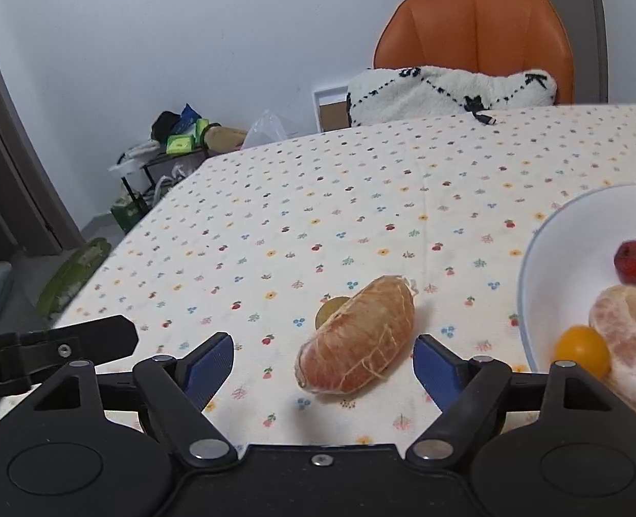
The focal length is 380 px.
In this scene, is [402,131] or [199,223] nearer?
[199,223]

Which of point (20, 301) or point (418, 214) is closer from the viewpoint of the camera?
point (418, 214)

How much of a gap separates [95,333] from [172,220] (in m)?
0.281

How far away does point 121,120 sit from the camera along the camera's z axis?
1.885m

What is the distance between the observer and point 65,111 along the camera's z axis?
190.6cm

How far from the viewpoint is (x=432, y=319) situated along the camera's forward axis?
0.645 ft

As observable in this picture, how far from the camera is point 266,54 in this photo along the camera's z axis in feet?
5.002

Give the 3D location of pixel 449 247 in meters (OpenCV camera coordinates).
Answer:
(0.085, -0.007, 0.238)

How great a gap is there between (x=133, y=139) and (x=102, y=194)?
0.574 m

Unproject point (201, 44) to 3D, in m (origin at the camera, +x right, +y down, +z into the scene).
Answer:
(-0.555, -1.001, 1.538)

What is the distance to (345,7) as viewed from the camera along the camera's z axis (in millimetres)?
1327

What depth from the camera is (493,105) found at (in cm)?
64.5

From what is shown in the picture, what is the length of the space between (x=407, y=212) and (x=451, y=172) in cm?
7.0

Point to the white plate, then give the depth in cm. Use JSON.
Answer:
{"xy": [537, 268], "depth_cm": 15.6}

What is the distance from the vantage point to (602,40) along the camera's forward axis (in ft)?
3.507

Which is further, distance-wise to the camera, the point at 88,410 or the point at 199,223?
the point at 199,223

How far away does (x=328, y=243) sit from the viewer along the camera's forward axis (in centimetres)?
28.0

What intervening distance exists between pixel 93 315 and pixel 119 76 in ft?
6.448
